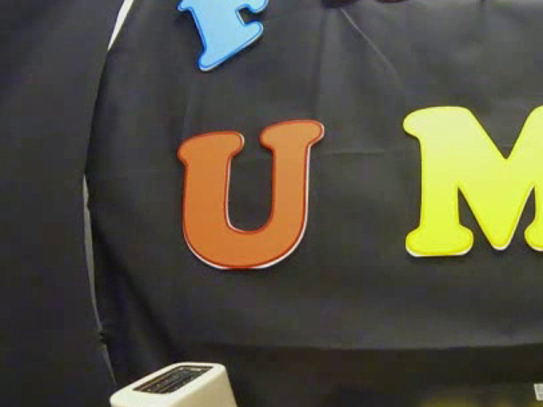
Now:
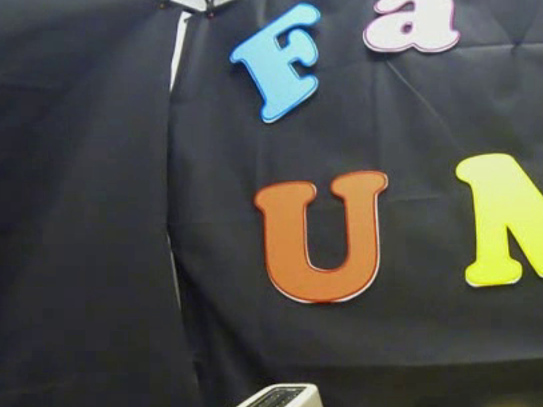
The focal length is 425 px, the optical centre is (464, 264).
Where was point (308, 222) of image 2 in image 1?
[232, 176]
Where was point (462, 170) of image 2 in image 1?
[410, 122]
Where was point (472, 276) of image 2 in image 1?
[414, 244]
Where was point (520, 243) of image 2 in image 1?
[473, 207]
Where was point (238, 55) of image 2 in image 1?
[186, 3]
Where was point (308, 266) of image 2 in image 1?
[227, 226]
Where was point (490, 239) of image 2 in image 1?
[437, 201]
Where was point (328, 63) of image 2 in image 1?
[277, 9]
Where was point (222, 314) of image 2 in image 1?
[134, 281]
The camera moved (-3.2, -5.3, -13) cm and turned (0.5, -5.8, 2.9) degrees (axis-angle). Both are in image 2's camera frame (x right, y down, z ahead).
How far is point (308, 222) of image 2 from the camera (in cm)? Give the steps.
Same point in image 1: (232, 176)
Lens distortion: too large to triangulate
Estimated depth ≈ 85.5 cm
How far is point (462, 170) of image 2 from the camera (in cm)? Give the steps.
Same point in image 1: (410, 122)
Lens distortion: too large to triangulate
Estimated depth ≈ 81.9 cm
